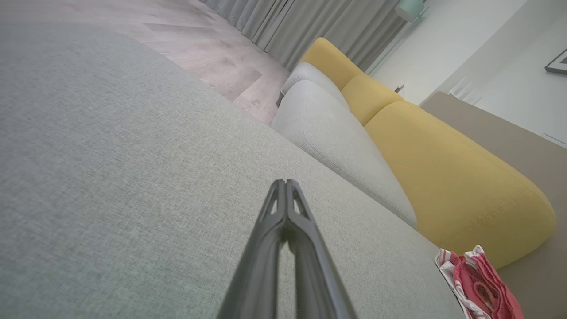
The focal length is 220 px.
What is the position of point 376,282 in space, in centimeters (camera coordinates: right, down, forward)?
(10.9, 13.4, 25.2)

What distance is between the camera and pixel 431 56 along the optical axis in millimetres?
1977

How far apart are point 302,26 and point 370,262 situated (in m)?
3.557

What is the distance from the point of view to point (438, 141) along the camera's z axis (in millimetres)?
969

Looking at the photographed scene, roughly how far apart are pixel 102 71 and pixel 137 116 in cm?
8.1

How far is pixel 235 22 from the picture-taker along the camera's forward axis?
3.092m

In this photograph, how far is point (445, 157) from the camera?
882 millimetres

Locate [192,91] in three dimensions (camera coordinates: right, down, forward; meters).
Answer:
(-0.137, -0.118, 0.326)

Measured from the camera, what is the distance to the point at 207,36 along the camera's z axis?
192.6 cm

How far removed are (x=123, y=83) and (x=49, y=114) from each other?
0.095 metres

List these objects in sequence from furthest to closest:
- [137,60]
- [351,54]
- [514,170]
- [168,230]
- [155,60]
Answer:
[351,54] > [514,170] > [155,60] > [137,60] > [168,230]

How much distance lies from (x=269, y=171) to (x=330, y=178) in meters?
0.165

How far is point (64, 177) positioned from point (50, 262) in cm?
5.6

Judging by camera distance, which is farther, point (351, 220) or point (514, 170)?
point (514, 170)

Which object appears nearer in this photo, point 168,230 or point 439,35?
point 168,230

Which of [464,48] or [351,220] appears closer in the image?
[351,220]

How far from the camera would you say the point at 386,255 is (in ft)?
1.024

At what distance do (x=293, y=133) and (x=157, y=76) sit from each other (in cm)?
44.3

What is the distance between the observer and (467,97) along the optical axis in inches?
62.48

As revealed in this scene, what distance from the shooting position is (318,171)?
39.3cm

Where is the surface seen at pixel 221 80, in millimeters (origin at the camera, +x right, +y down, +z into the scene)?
(-405, -577, 1412)

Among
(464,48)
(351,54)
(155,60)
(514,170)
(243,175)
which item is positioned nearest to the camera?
(243,175)

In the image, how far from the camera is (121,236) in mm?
133
